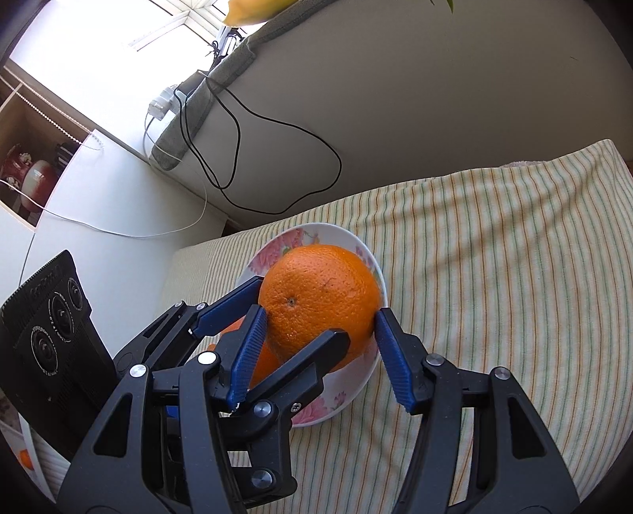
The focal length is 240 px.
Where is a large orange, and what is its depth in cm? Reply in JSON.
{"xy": [319, 288], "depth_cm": 11.4}
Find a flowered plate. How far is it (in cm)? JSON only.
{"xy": [343, 384], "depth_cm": 14.6}
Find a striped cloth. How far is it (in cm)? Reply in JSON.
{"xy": [506, 266], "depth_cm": 13.0}
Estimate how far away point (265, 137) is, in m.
0.408
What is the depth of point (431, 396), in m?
0.061
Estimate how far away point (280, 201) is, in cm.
58.7
